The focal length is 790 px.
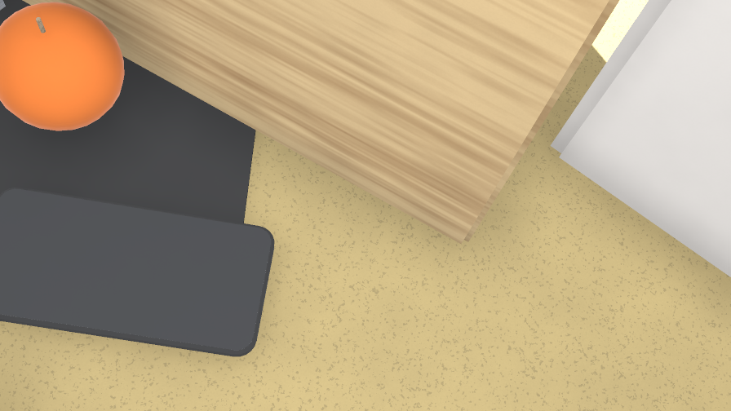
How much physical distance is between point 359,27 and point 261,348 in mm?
185

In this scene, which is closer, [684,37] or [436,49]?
[436,49]

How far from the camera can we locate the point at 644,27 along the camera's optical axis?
1.286ft

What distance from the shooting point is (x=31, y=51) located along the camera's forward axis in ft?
1.36

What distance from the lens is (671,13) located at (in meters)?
0.37

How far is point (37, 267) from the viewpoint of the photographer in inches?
16.67

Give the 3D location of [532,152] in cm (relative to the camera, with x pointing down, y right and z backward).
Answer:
(-3.4, 10.7, -50.4)

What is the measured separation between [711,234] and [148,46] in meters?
0.35

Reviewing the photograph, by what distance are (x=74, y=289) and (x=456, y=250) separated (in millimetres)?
216

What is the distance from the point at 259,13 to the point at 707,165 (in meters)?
0.25

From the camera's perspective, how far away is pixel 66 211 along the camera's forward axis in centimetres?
43.9

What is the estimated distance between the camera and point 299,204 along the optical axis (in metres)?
0.47

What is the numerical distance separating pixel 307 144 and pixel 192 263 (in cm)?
9.7

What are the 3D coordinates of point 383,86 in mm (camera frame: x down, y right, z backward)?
(-57, 9, -377)

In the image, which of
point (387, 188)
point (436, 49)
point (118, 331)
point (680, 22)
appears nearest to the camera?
point (436, 49)

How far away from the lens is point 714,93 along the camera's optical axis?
389 millimetres

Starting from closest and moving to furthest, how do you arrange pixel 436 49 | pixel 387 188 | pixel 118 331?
pixel 436 49
pixel 118 331
pixel 387 188

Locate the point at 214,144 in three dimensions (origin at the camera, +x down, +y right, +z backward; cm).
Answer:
(-3.7, -9.1, -47.6)

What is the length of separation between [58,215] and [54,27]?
0.10 m

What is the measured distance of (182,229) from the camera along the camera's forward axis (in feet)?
1.45

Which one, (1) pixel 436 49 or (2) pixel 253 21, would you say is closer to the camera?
(1) pixel 436 49

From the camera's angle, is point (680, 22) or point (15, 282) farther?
point (15, 282)

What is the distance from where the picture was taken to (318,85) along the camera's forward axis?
1.331 ft
